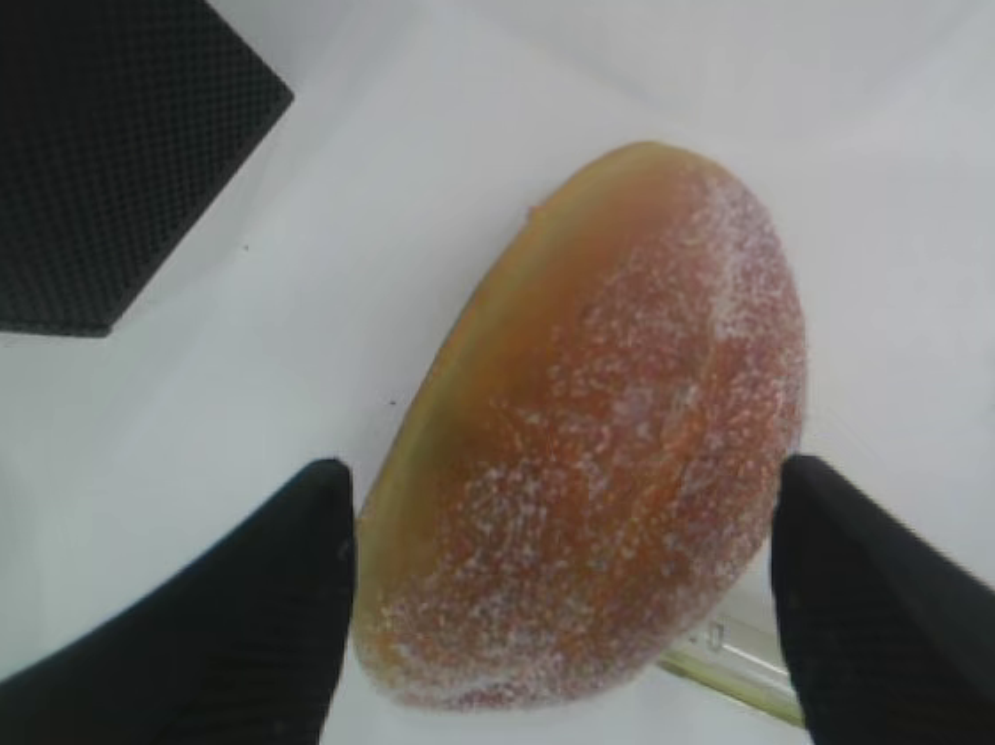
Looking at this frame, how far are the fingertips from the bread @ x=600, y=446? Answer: 0.7 inches
